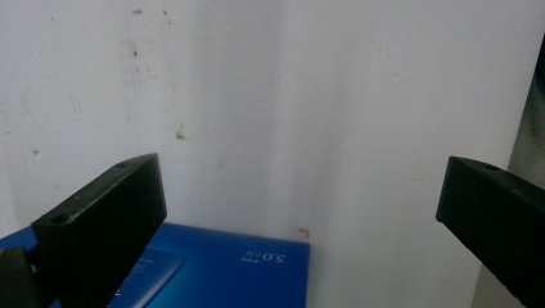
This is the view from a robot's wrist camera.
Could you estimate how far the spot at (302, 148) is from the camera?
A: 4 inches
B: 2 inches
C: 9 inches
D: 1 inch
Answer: C
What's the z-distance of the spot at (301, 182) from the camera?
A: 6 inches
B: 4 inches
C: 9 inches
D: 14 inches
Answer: C
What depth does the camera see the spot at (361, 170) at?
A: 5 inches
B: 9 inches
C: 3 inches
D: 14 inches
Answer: B
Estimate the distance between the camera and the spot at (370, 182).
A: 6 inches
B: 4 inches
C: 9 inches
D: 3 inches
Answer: C
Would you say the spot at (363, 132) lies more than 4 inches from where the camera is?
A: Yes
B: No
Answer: A
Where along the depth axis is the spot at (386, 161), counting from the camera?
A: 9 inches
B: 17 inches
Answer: A
